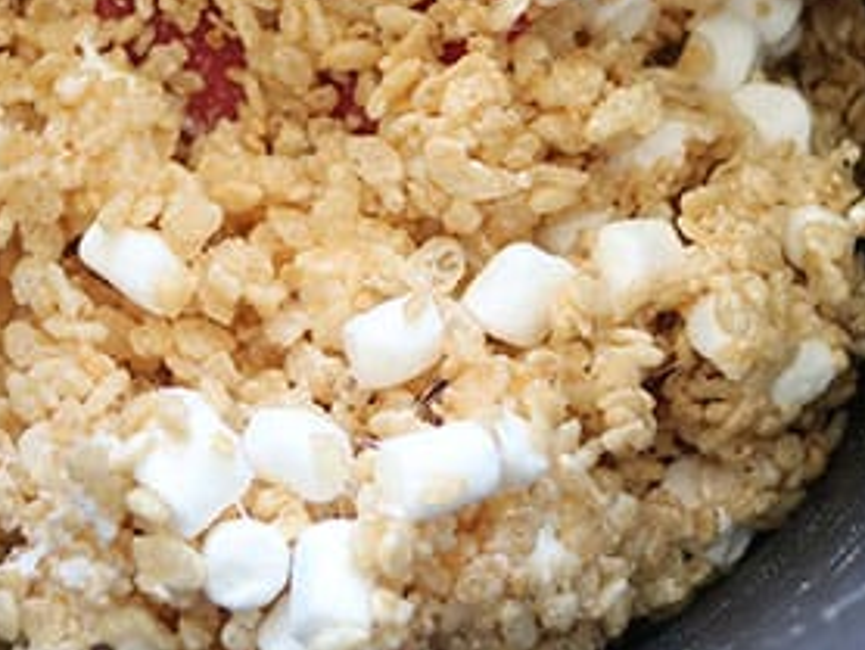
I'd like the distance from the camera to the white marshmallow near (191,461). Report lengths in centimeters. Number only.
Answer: 40.1
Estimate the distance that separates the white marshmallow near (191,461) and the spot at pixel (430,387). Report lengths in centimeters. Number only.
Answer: 3.3
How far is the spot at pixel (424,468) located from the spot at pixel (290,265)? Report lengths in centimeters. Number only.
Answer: 3.8
